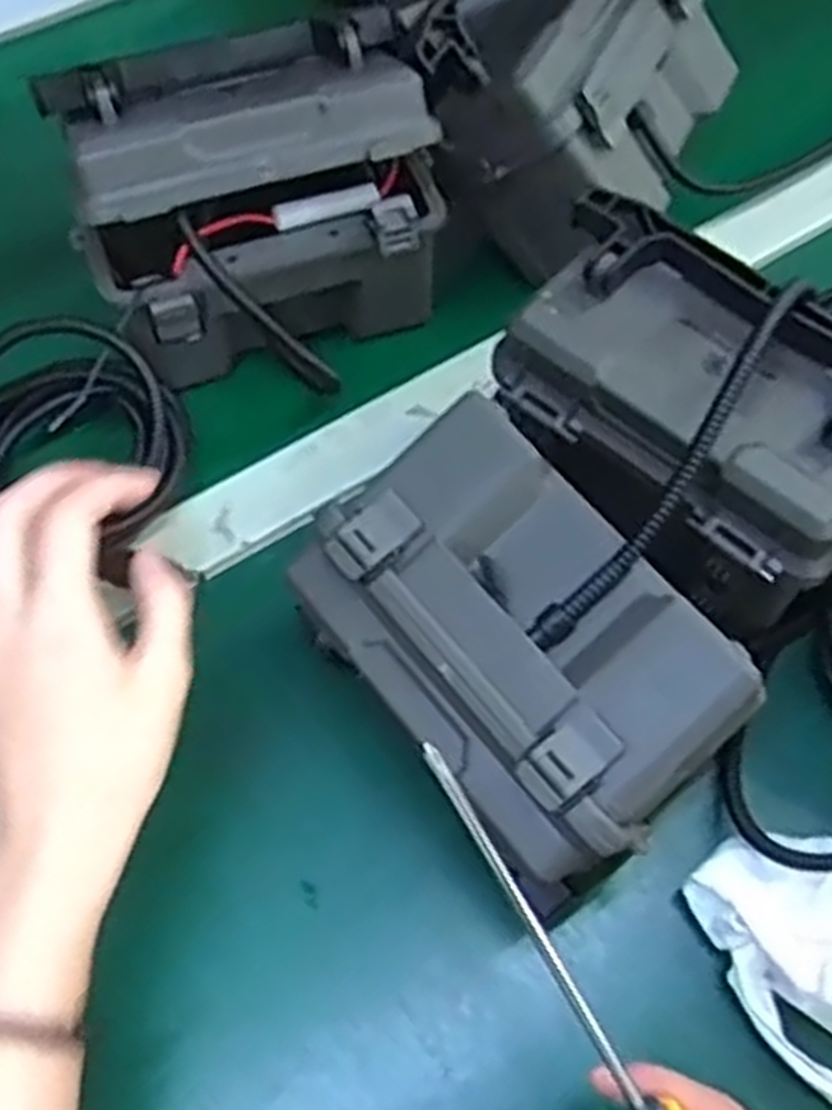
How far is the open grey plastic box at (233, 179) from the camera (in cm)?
54.3
